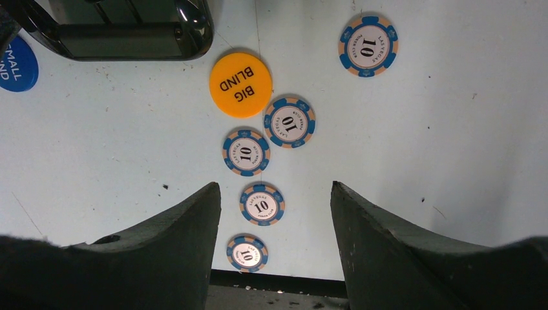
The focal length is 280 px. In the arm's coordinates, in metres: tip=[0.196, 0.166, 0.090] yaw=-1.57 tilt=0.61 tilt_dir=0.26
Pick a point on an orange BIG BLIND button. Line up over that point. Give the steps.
Orange BIG BLIND button: pixel (240, 80)
Going straight down, the gripper lands at: (292, 148)
Offset right in the image ≈ -0.040 m
Offset up in the image ≈ 0.053 m
Image right, in the arm's axes = (cos(yaw), sin(yaw)) = (cos(-1.57), sin(-1.57)) = (0.001, -1.000)
Image up, in the arm's axes = (-sin(yaw), cos(yaw)) = (1.000, 0.001)
Move = offset right × image right + offset up × image up = -0.040 × (0.001, -1.000) + 0.053 × (1.000, 0.001) = (0.053, 0.040) m
New position = tip + move = (0.196, 0.166) + (0.053, 0.040) = (0.249, 0.206) m
Distance to move = √(0.053² + 0.040²) = 0.066 m
Lined up to begin with (within 0.02 m)? 0.066 ≥ 0.02, so no
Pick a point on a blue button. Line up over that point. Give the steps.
Blue button: pixel (19, 62)
Going straight down, the gripper lands at: (292, 148)
Offset right in the image ≈ -0.229 m
Offset up in the image ≈ 0.066 m
Image right, in the arm's axes = (cos(yaw), sin(yaw)) = (cos(-1.57), sin(-1.57)) = (0.001, -1.000)
Image up, in the arm's axes = (-sin(yaw), cos(yaw)) = (1.000, 0.001)
Move = offset right × image right + offset up × image up = -0.229 × (0.001, -1.000) + 0.066 × (1.000, 0.001) = (0.066, 0.229) m
New position = tip + move = (0.196, 0.166) + (0.066, 0.229) = (0.262, 0.395) m
Distance to move = √(0.066² + 0.229²) = 0.238 m
Lined up to begin with (within 0.02 m)? 0.238 ≥ 0.02, so no
